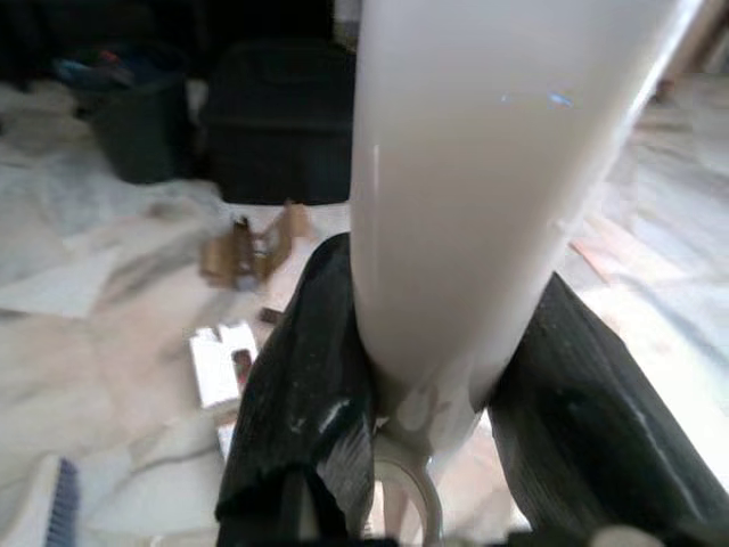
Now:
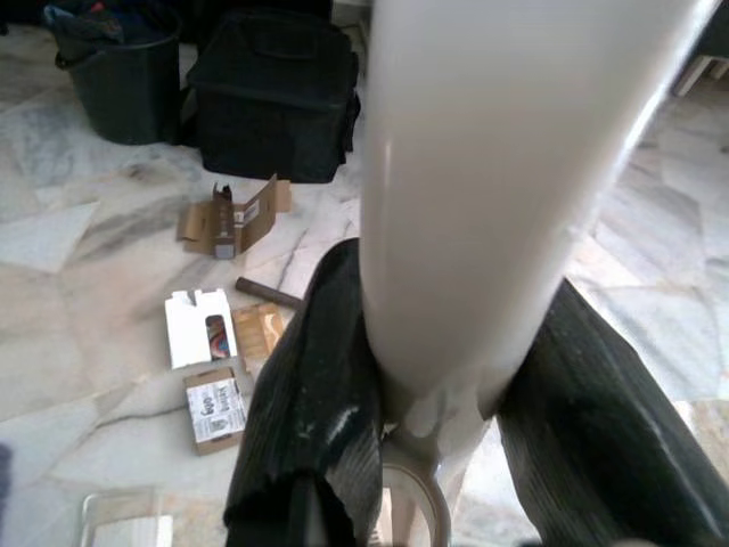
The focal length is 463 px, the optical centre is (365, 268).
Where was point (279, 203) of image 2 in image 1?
[296, 228]
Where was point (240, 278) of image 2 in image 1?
[264, 309]
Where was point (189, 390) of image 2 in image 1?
[220, 429]
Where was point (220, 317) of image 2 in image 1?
[246, 351]
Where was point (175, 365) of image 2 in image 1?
[205, 404]
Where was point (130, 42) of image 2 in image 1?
[141, 87]
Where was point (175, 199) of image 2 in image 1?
[196, 235]
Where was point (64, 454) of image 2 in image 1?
[101, 504]
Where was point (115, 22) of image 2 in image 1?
[126, 69]
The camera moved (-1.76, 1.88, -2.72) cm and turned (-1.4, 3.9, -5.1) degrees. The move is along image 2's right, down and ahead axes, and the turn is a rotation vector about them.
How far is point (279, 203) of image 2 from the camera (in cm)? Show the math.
In image 1: (296, 228)
Lens distortion: small
With the camera's turn undone = (296, 228) rotated by (1.4, -3.9, 5.1) degrees = (268, 209)
Disparity in x = 268 - 279 = -11 px
Pixels from centre = 268 - 365 = -97 px
Depth = (focal length × move right - pixels from centre × move ahead) / disparity = (463 × (-1.76) - (-97) × (-2.72)) / (-11) = (-814.88 - 263.84) / (-11) = -1078.72 / (-11) = 98.1 cm
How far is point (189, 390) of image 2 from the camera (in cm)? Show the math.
In image 1: (220, 429)
Lens distortion: small
With the camera's turn undone = (220, 429) rotated by (1.4, -3.9, 5.1) degrees = (172, 405)
Disparity in x = 172 - 189 = -17 px
Pixels from centre = 172 - 365 = -193 px
Depth = (focal length × move right - pixels from centre × move ahead) / disparity = (463 × (-1.76) - (-193) × (-2.72)) / (-17) = (-814.88 - 524.96) / (-17) = -1339.84 / (-17) = 78.8 cm
